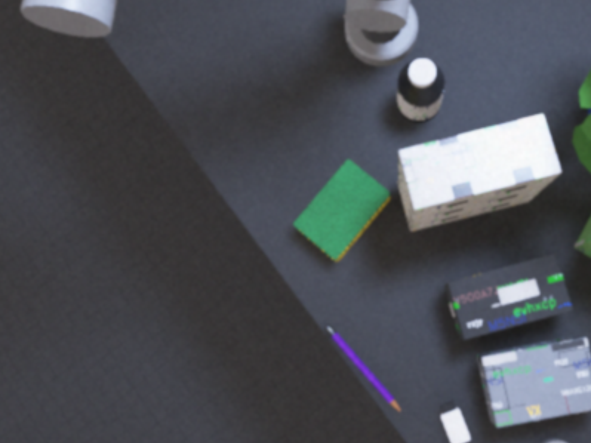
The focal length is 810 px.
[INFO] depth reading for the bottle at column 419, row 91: 0.926 meters
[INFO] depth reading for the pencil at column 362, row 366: 1.001 meters
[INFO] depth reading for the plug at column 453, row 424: 0.976 meters
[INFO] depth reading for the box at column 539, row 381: 0.917 meters
